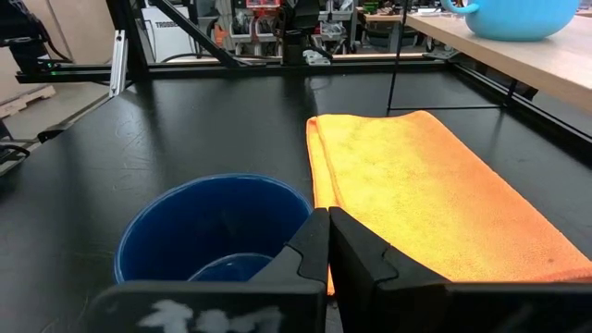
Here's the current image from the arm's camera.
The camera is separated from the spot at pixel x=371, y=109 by 52 centimeters.
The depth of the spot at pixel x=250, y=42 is 259 centimeters.
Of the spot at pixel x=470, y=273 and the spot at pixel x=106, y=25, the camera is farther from the spot at pixel x=106, y=25.
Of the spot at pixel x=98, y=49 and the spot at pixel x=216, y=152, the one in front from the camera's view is the spot at pixel x=216, y=152.
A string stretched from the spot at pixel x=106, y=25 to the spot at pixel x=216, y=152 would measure 403 centimeters.
